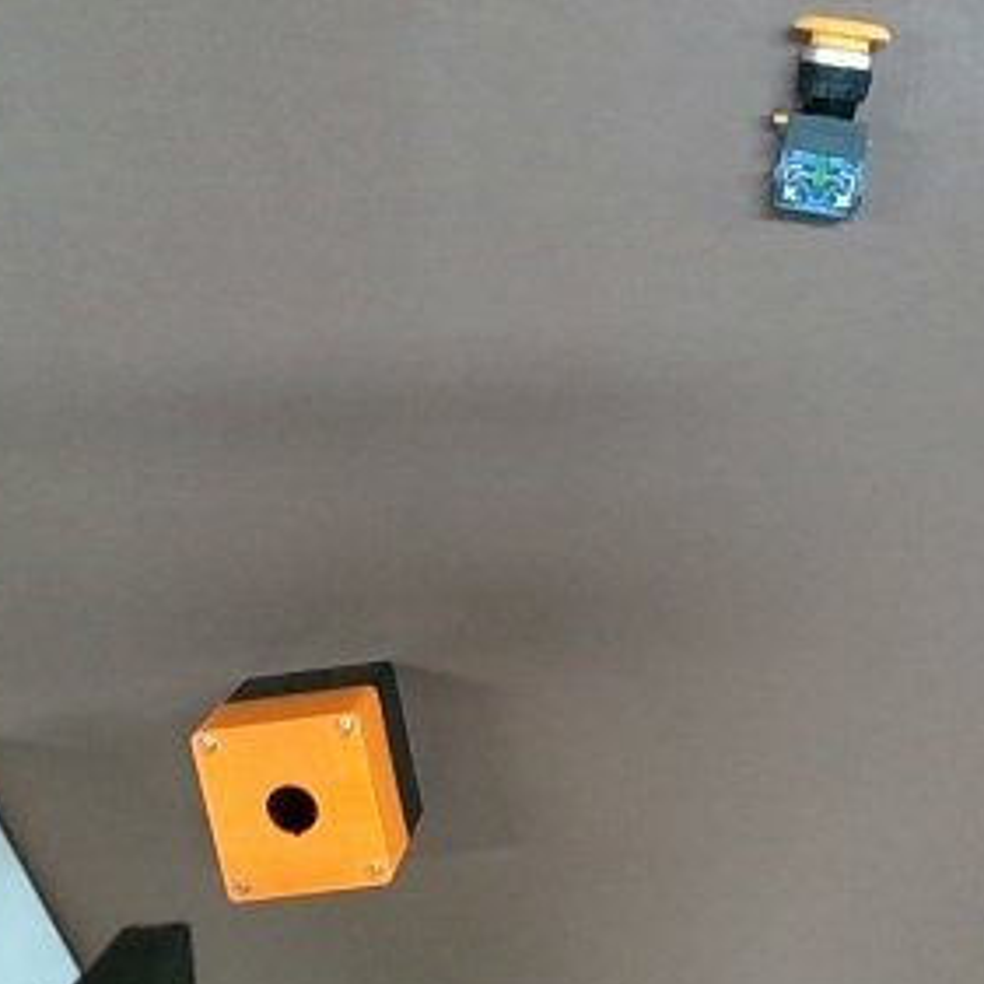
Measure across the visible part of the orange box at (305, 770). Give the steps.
Physical size ~ 9.6 cm
Edge pixels: (294, 673), (320, 892)
Size in the image = sqrt((320 - 294)**2 + (892 - 673)**2) = 221 px
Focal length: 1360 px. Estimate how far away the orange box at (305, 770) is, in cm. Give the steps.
Depth = focal length * physical size / size in the image = 1360 * 9.6 / 221 = 59.1 cm
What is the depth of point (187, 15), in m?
0.561
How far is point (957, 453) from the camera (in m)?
0.588
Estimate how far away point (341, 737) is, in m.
0.555
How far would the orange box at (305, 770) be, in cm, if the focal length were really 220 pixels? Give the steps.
Depth = focal length * physical size / size in the image = 220 * 9.6 / 221 = 9.6 cm
